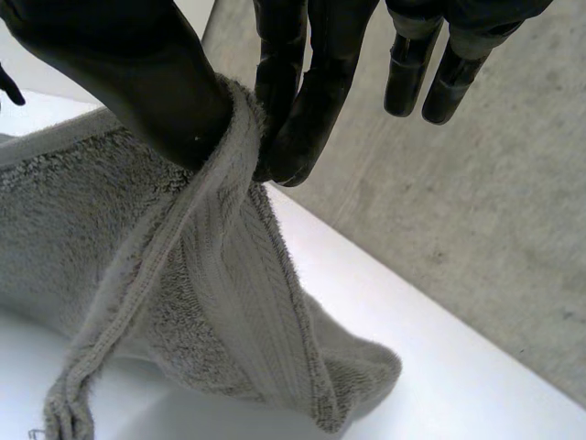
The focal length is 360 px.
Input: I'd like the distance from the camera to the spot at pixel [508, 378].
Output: 52.3 centimetres.
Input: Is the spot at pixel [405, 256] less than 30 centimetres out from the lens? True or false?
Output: False.
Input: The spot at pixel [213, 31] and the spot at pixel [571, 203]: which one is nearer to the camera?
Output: The spot at pixel [571, 203].
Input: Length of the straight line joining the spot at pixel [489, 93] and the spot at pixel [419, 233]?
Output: 25.9 centimetres.
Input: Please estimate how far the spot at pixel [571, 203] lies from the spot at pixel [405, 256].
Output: 26.7 centimetres.
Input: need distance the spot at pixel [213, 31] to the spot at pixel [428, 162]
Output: 65.5 centimetres.
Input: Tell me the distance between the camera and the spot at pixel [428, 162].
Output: 64.7 centimetres.
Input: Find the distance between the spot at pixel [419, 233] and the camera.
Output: 66.1 centimetres.
